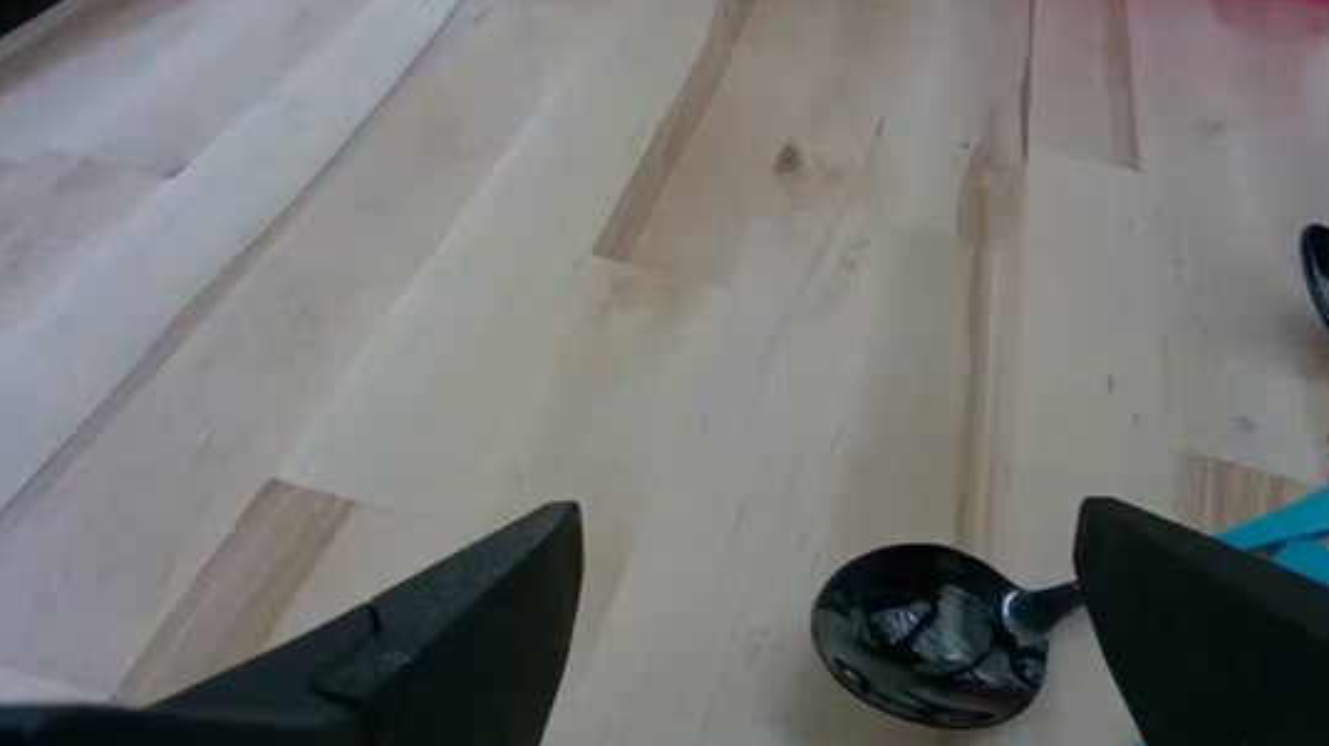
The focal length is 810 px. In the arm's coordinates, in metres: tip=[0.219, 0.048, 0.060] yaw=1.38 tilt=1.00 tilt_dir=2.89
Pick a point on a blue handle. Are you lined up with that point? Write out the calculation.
Blue handle: pixel (1322, 514)
Where the gripper would land, going straight down: (774, 699)
Gap right in the picture: about 0.147 m
Gap up in the picture: about 0.051 m
Picture right, in the arm's axes = (cos(yaw), sin(yaw)) = (cos(1.38), sin(1.38)) = (0.190, 0.982)
Picture up, in the arm's axes = (-sin(yaw), cos(yaw)) = (-0.982, 0.190)
Move = gap right * picture right + gap up * picture up = 0.147 * (0.190, 0.982) + 0.051 * (-0.982, 0.190) = (-0.022, 0.154) m
Goal = tip + move = (0.219, 0.048) + (-0.022, 0.154) = (0.197, 0.202) m
Distance to move = sqrt((-0.022)^2 + 0.154^2) = 0.156 m
Lined up (within 0.02 m)? 0.156 >= 0.02, so no
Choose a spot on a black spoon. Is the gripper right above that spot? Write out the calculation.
Black spoon: pixel (933, 640)
Where the gripper would land, going straight down: (774, 699)
Gap right in the picture: about 0.029 m
Gap up in the picture: about 0.005 m
Picture right, in the arm's axes = (cos(yaw), sin(yaw)) = (cos(1.38), sin(1.38)) = (0.190, 0.982)
Picture up, in the arm's axes = (-sin(yaw), cos(yaw)) = (-0.982, 0.190)
Move = gap right * picture right + gap up * picture up = 0.029 * (0.190, 0.982) + 0.005 * (-0.982, 0.190) = (0.001, 0.029) m
Goal = tip + move = (0.219, 0.048) + (0.001, 0.029) = (0.220, 0.077) m
Distance to move = sqrt(0.001^2 + 0.029^2) = 0.029 m
Lined up (within 0.02 m)? 0.029 >= 0.02, so no
